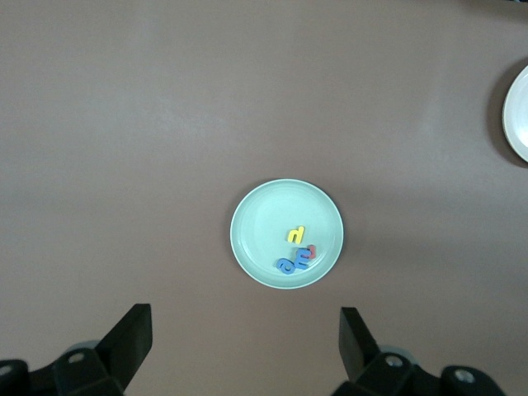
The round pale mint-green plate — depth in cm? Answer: 58.0 centimetres
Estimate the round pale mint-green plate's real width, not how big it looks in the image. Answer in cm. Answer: 20.0 centimetres
